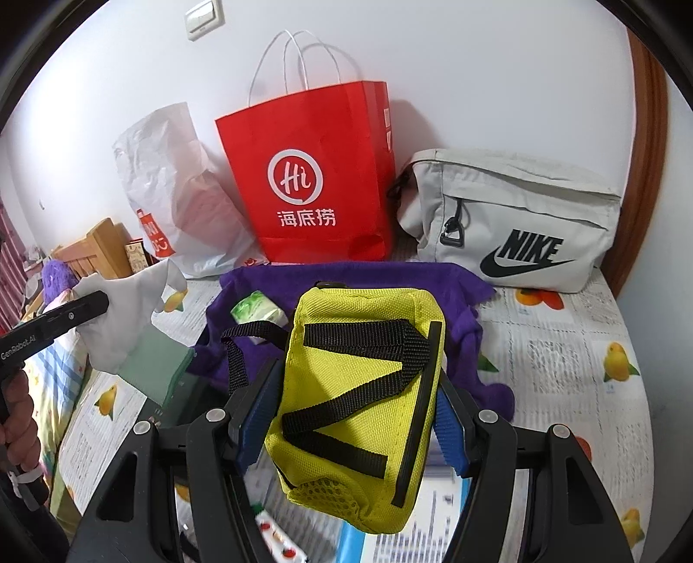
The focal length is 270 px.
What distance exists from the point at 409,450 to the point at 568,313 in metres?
0.357

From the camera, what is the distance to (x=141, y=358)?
0.164 metres

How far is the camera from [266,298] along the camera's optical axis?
35.2cm

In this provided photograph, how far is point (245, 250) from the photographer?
1.486ft

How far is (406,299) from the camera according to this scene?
0.357 ft

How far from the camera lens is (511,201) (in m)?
0.272

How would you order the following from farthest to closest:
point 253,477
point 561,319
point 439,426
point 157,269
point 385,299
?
1. point 561,319
2. point 253,477
3. point 157,269
4. point 385,299
5. point 439,426

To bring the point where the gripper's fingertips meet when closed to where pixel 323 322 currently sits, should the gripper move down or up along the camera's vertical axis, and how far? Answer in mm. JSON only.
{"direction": "up", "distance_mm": 24}

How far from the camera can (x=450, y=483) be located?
0.470ft

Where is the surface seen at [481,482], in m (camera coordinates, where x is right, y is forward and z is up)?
(0.032, 0.048, -0.046)

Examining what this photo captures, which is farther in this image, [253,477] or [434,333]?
[253,477]

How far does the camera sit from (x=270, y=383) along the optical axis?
3.84 inches

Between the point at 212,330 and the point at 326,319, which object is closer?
the point at 326,319

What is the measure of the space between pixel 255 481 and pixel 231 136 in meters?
0.436

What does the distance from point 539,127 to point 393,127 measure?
248 millimetres

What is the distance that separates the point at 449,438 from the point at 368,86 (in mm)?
340

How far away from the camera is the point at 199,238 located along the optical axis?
15.13 inches

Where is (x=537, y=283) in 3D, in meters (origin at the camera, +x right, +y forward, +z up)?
(0.262, 0.311, 0.016)

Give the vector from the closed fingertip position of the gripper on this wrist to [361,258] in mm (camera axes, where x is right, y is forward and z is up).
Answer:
(14, 272, 92)

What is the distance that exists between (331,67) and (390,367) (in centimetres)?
44.1

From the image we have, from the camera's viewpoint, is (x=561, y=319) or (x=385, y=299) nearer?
(x=385, y=299)

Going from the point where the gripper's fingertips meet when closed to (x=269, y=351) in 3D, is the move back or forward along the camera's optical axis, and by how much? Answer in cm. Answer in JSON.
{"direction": "forward", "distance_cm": 19.0}

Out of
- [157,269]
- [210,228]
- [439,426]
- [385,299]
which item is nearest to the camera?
[439,426]

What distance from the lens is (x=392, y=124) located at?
0.359 m

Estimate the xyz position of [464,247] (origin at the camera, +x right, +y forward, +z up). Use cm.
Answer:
(14.6, 32.3, 6.2)

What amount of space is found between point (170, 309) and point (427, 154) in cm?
49.7

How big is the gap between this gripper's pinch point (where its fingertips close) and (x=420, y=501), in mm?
115
